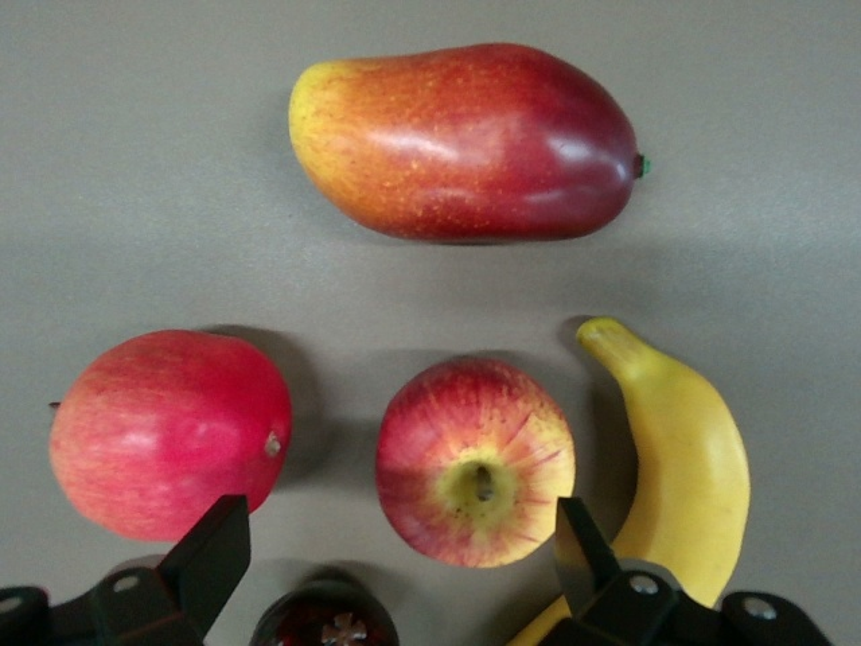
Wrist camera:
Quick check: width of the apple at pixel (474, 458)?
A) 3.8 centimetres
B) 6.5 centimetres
B
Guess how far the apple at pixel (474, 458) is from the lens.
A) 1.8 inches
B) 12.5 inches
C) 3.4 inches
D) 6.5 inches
D
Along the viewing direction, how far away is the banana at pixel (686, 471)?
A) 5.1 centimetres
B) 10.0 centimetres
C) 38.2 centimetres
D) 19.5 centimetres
D
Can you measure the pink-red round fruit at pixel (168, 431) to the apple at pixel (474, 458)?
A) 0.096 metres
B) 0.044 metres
A
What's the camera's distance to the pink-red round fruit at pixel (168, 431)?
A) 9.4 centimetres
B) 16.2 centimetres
B
